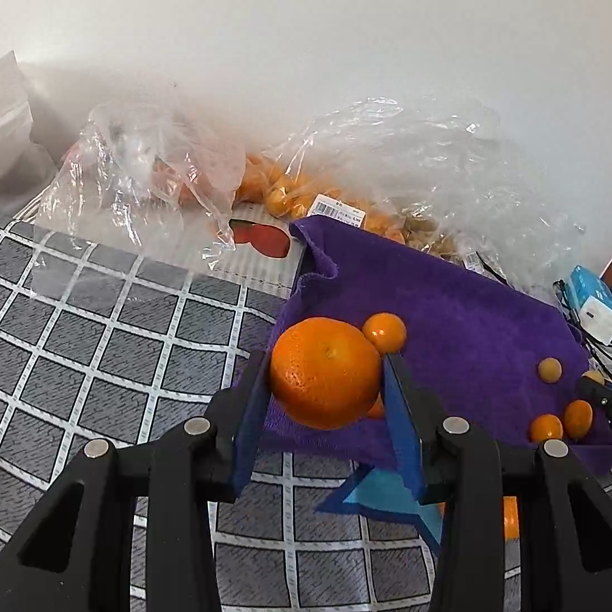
the orange seen at (325, 367) width (real) - 36 mm.
farther of the orange seen at (325, 367) and the purple towel seen at (478, 337) - The purple towel.
measured distance the purple towel seen at (478, 337) to the orange seen at (325, 367) - 266 mm.
